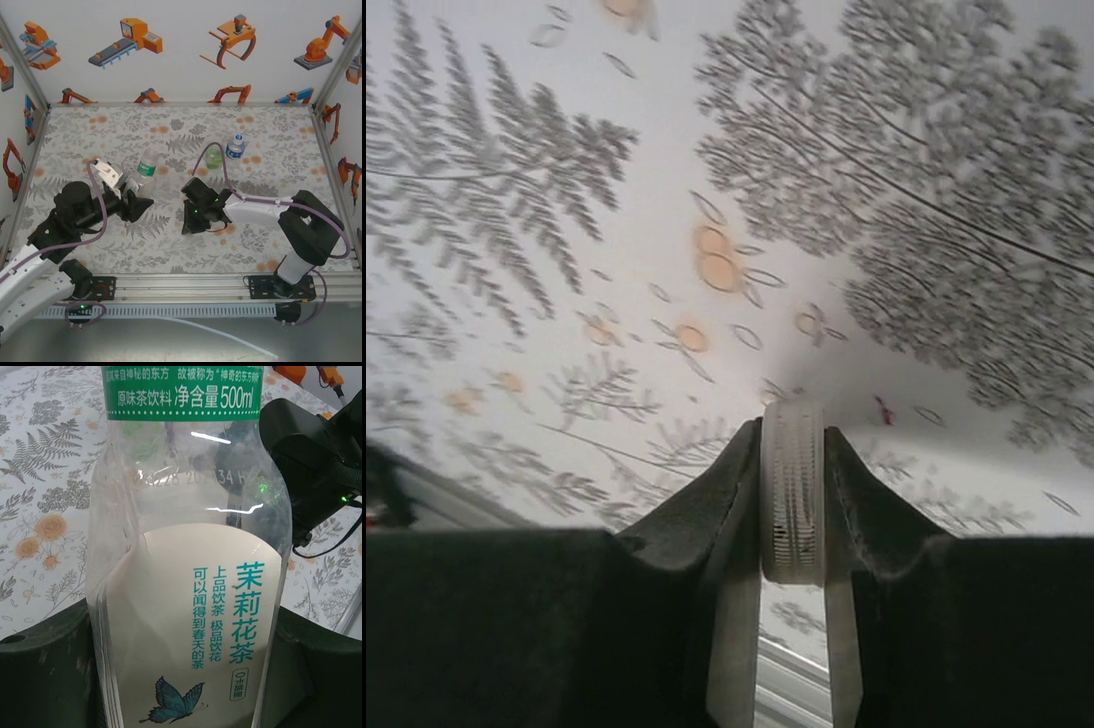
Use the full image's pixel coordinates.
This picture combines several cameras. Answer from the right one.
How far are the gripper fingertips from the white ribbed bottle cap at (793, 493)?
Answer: I'd put it at 0.8 inches.
